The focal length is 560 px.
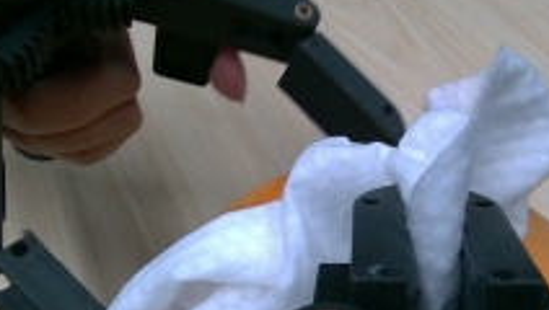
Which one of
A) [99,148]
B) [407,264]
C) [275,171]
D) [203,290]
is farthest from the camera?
[275,171]

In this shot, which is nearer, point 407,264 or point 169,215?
point 407,264

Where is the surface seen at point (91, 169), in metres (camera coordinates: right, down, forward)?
(-0.082, 0.007, 0.275)

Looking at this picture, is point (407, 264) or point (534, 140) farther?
point (534, 140)

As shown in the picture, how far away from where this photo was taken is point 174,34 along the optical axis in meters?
0.173

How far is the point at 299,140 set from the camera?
276 mm

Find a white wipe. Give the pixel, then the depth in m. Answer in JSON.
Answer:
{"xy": [244, 269], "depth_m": 0.097}

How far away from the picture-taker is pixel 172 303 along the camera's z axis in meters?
0.099

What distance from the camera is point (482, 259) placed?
2.88 inches

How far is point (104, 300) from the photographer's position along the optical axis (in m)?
0.224

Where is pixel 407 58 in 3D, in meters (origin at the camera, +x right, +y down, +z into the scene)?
(0.075, -0.055, 0.313)

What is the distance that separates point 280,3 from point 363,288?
0.352ft

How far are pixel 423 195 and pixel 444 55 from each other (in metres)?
0.246

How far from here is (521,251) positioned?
0.075 m

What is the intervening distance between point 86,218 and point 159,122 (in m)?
0.062

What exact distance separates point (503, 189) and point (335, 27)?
0.249 metres

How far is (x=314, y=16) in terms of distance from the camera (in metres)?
0.161

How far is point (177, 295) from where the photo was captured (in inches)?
3.91
